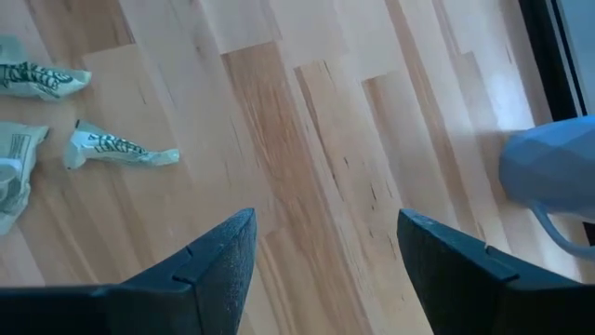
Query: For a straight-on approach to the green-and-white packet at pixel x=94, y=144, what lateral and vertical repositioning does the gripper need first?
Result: 11.8 centimetres to the left, 1.2 centimetres up
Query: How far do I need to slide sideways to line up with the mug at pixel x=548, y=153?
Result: 17.3 centimetres to the right
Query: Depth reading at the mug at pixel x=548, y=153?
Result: 22.0 centimetres
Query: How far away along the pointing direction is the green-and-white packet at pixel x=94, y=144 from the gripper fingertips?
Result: 5.5 centimetres
